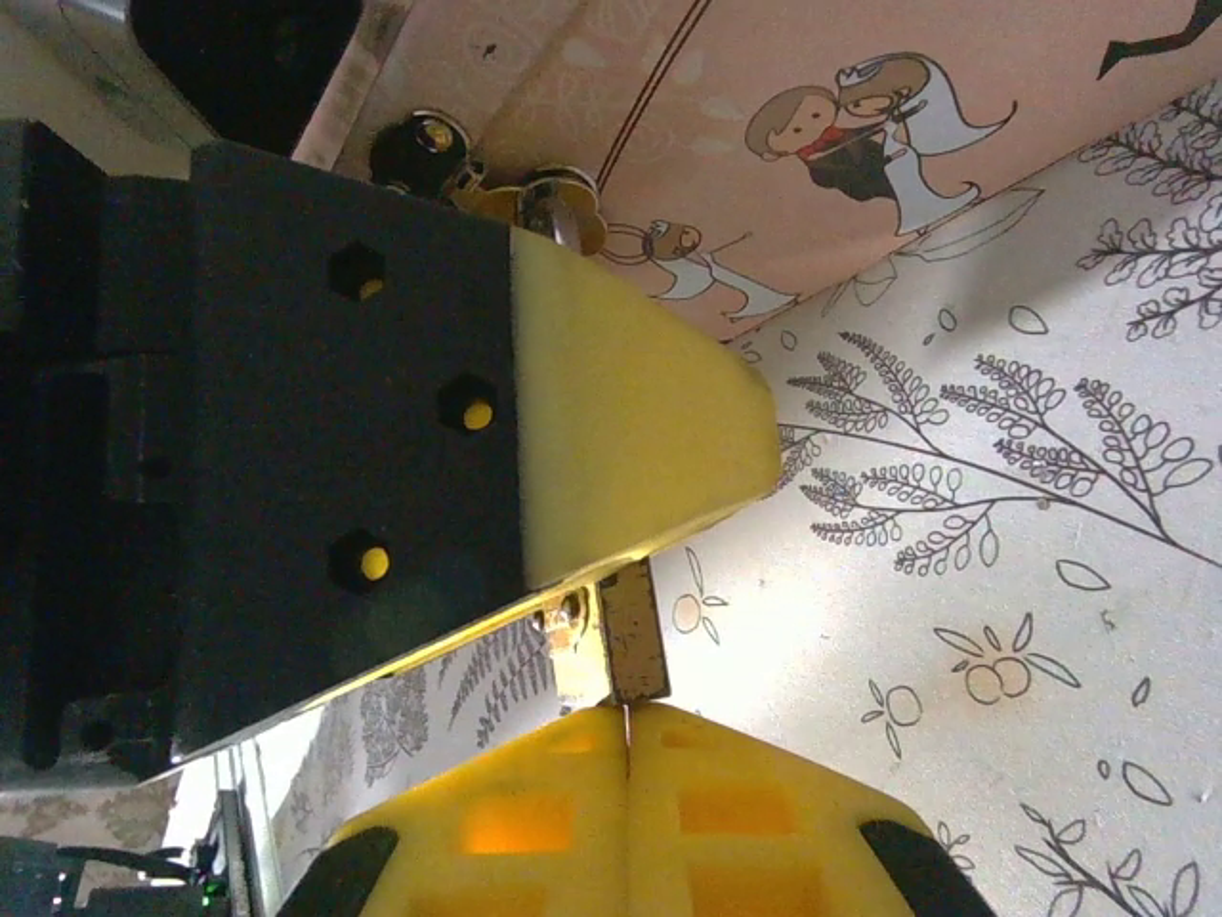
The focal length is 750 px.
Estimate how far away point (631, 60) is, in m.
0.094
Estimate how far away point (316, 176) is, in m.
0.073
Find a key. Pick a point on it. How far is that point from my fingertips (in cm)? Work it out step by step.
Where the fingertips would meet: at (626, 742), depth ≈ 9.3 cm
Key: at (554, 203), depth ≈ 11.2 cm
Ahead = object depth - fingertip depth = 11.2 - 9.3 = 1.9 cm
Right of the fingertips ≈ -1.0 cm
Down from the fingertips ≈ -7.4 cm
Total distance = √(ahead² + right² + down²) = √(1.9² + (-1.0)² + (-7.4)²) = 7.7 cm
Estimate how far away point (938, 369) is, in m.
0.116
